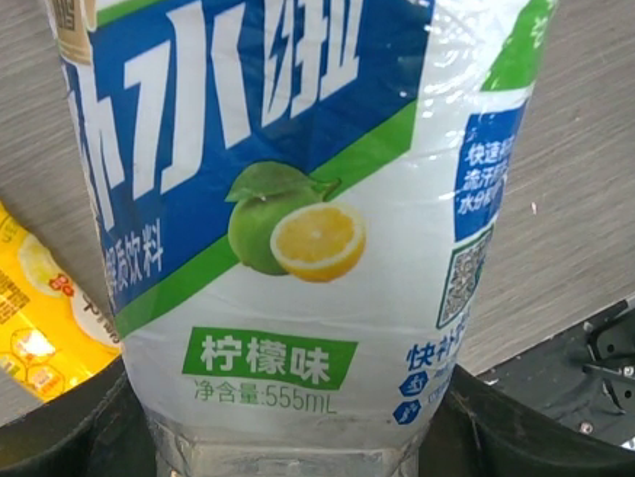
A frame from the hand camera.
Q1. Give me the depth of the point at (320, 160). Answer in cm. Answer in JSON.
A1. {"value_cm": 6.4}

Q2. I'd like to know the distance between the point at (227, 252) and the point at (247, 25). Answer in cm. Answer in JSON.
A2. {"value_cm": 2.6}

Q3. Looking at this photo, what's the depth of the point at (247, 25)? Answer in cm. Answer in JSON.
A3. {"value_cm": 5.9}

